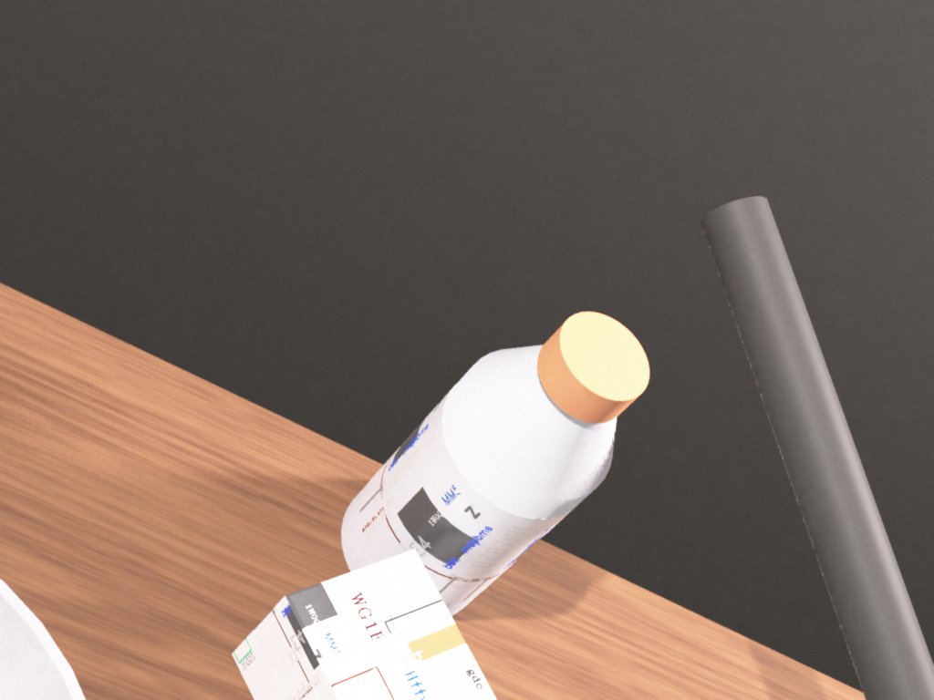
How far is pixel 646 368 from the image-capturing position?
48.9cm

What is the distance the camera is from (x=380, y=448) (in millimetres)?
1098

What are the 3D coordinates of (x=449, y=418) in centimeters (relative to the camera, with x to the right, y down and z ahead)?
(-0.5, 2.1, 50.6)

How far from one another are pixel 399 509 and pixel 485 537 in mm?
32

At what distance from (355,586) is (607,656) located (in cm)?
12.6

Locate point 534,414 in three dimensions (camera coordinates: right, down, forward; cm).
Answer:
(2.0, 1.9, 48.7)

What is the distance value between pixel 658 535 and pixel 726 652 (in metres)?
0.497

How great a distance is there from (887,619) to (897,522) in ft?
1.918

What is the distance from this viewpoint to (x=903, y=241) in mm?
883

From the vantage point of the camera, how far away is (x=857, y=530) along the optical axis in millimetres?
497

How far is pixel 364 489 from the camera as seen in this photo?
560 millimetres

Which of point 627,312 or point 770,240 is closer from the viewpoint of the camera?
point 770,240

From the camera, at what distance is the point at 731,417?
39.82 inches

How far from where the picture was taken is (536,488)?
0.494 metres

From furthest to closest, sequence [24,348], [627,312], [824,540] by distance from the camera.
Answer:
[627,312]
[24,348]
[824,540]

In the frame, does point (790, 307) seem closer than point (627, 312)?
Yes

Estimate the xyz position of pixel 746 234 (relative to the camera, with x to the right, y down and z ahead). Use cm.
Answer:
(8.6, -3.6, 52.0)

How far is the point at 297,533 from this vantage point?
55.5cm

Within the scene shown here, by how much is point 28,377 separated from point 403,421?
1.786 ft

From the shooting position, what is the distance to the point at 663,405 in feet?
3.328

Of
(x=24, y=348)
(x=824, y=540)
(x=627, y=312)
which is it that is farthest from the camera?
(x=627, y=312)

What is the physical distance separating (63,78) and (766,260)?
20.15 inches

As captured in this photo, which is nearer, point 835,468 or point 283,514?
point 835,468
